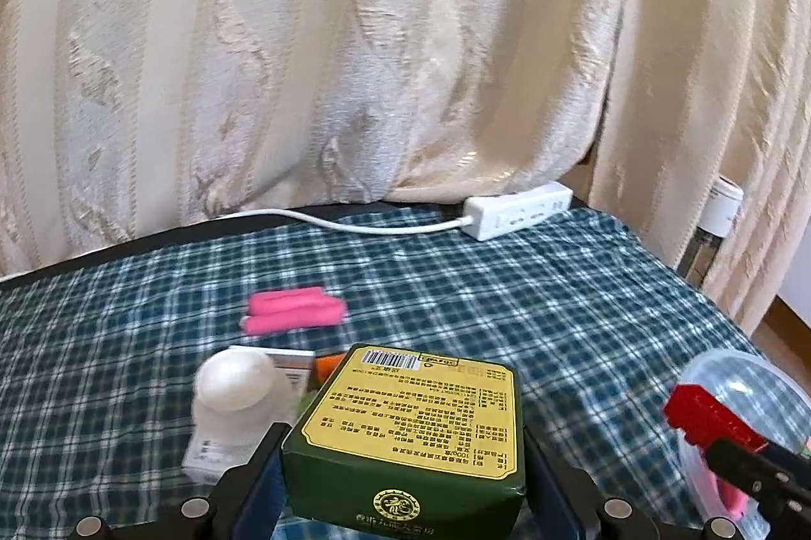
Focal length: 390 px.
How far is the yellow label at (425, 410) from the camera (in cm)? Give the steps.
Actual span: about 5.5 cm
Opposite edges: (324, 394), (516, 425)
Apparent span = sqrt((516 - 324)^2 + (425 - 394)^2) = 194 px
Distance = focal length * actual span / apparent span = 390 * 5.5 / 194 = 11.1 cm
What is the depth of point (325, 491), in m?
0.092
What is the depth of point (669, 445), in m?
0.235
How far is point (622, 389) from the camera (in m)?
0.276
